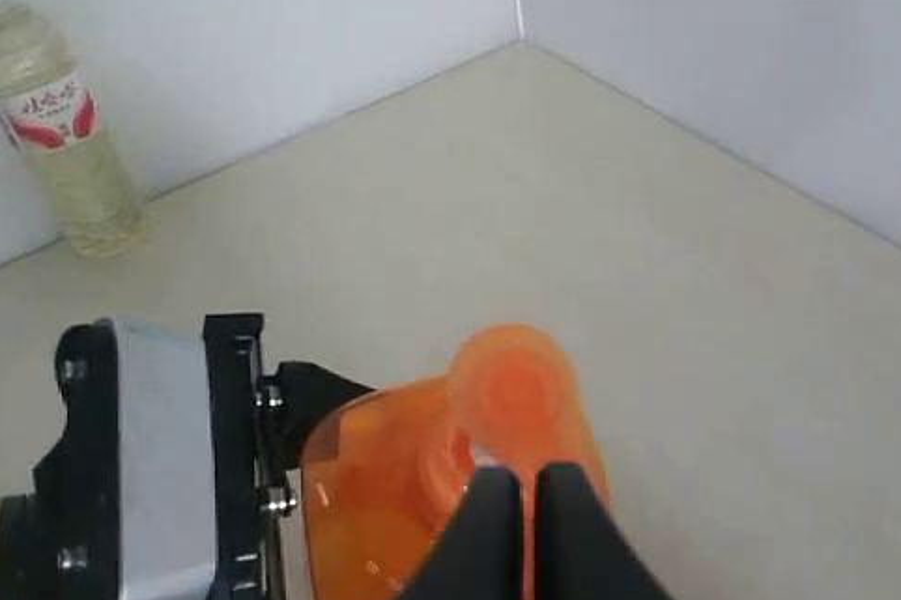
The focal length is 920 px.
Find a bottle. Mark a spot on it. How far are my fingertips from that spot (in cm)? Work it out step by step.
Where the fingertips would meet: pixel (528, 528), depth ≈ 12.0 cm
Bottle: pixel (25, 68), depth ≈ 63.1 cm
Forward = object depth − fingertip depth = 63.1 − 12.0 = 51.1 cm
Right of the fingertips ≈ -34.4 cm
Down from the fingertips ≈ -17.8 cm
Straight-line distance = √(forward² + right² + down²) = √(51.1² + (-34.4)² + (-17.8)²) = 64.1 cm
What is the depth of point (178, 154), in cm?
78.2
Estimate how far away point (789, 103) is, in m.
0.656
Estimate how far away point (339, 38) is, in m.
0.807
